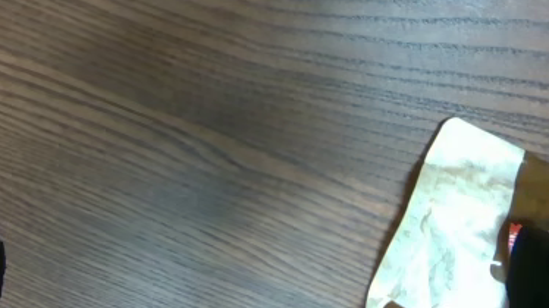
Prompt: tool tip to the bag @ (467, 216), distance please
Response: approx. 18.9 centimetres

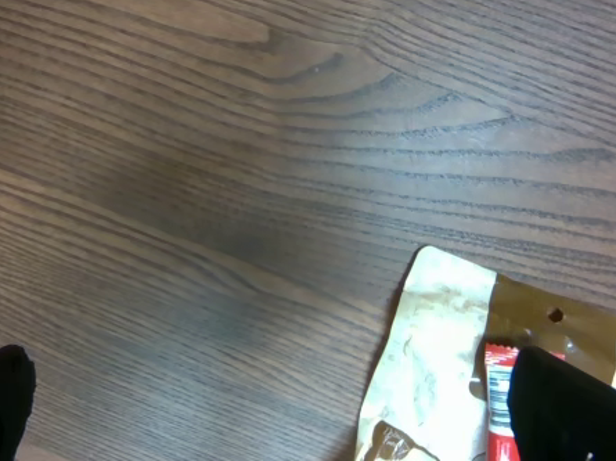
Prompt: tool tip to the beige bag @ (450, 344), distance please
Response: approx. 18.3 centimetres

